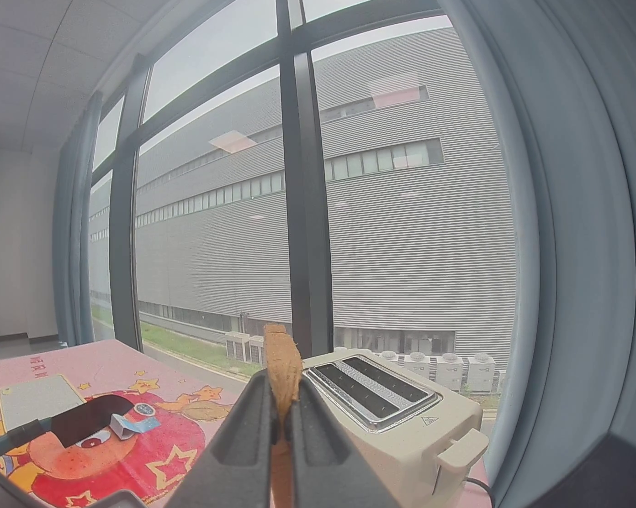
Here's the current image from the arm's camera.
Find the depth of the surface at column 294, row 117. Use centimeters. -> approximately 69.6 cm
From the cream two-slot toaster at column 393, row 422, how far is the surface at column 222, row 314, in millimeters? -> approximately 1008 mm
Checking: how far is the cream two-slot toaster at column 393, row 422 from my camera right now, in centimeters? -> approximately 17.2 cm
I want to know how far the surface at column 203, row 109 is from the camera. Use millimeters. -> approximately 1078 mm
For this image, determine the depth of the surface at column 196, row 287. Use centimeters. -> approximately 110.0 cm
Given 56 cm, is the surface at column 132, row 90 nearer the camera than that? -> no
